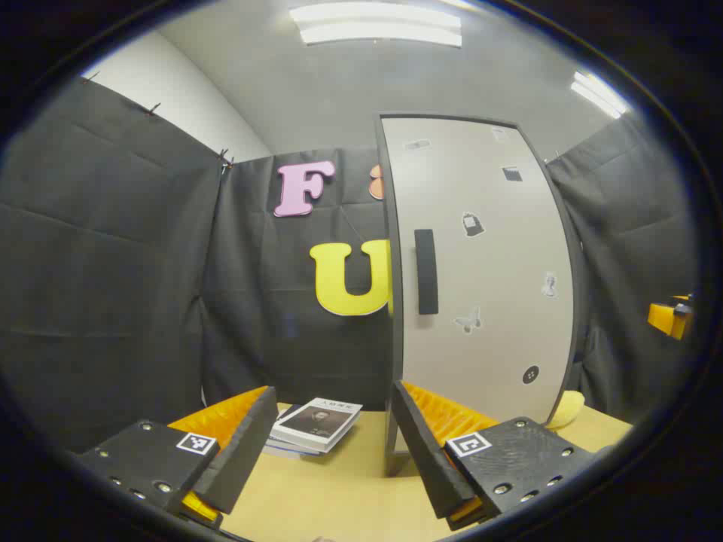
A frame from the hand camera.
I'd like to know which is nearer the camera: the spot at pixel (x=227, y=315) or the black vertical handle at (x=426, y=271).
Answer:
the black vertical handle at (x=426, y=271)
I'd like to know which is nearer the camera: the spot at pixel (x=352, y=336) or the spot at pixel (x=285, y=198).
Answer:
the spot at pixel (x=352, y=336)
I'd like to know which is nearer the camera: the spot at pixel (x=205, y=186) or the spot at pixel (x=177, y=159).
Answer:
the spot at pixel (x=177, y=159)
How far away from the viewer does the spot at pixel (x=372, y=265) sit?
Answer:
91.4 cm
